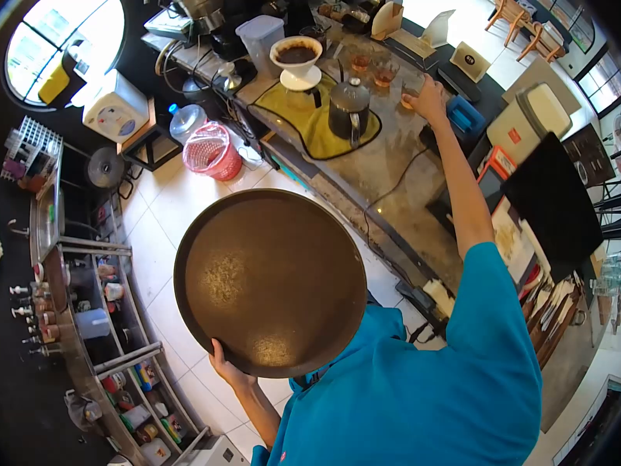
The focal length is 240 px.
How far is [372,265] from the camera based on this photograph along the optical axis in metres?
1.50

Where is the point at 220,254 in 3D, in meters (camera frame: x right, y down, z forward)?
(-0.161, 0.039, 0.407)

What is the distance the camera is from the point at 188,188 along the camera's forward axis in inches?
65.70

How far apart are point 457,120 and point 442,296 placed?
0.46 metres

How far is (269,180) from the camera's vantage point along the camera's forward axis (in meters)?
1.51

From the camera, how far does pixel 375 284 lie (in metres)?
1.40

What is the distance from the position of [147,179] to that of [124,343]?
4.506ft

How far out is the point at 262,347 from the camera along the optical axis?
401 mm

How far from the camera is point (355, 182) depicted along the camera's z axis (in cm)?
56.5

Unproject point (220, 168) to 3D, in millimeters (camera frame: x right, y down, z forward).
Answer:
(-546, -394, 1346)

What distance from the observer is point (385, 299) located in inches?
53.02

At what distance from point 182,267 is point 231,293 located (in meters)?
0.11

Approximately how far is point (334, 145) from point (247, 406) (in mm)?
621

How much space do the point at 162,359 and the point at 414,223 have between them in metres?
1.95

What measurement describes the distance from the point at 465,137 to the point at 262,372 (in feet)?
2.33

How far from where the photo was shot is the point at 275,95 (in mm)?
601

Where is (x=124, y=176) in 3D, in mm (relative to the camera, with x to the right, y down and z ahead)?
(-1714, -539, 1667)

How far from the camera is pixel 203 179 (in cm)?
171.9
